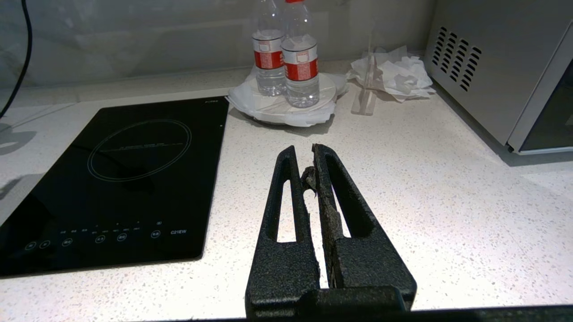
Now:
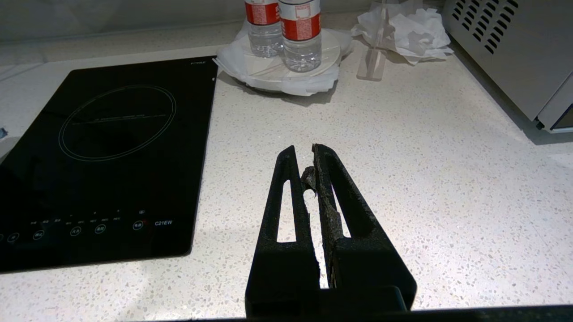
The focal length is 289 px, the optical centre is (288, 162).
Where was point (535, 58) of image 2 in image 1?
[499, 93]
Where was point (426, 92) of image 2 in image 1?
[412, 124]
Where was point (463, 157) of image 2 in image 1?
[446, 177]
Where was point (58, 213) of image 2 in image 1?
[85, 225]
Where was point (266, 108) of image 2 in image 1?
[271, 138]
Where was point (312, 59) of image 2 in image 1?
[311, 97]
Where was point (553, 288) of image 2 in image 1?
[528, 286]
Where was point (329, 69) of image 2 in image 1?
[326, 105]
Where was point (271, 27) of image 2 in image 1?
[276, 71]
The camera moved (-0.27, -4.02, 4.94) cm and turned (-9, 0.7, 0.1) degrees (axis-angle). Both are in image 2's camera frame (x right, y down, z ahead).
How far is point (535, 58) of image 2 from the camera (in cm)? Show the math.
Match in image 1: (499, 93)
Lens distortion: small
Without the rotation = (499, 93) rotated by (9, -0.7, -0.1) degrees = (504, 43)
Disparity in x = 504 - 535 = -31 px
Pixels from centre = 504 - 288 = 216 px
Depth = (focal length * move right - pixels from centre * move ahead) / disparity = (289 * (-0.27) - 216 * 4.94) / (-31) = (-78.03 - 1067.04) / (-31) = -1145.07 / (-31) = 36.9 cm
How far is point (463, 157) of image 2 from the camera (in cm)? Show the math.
Match in image 1: (446, 177)
Lens distortion: small
Without the rotation = (446, 177) rotated by (9, -0.7, -0.1) degrees = (442, 131)
Disparity in y = 131 - 157 = -26 px
Pixels from centre = 131 - 162 = -31 px
Depth = (focal length * move down - pixels from centre * move ahead) / disparity = (289 * (-4.02) - (-31) * 4.94) / (-26) = (-1161.78 - (-153.14)) / (-26) = -1008.64 / (-26) = 38.8 cm
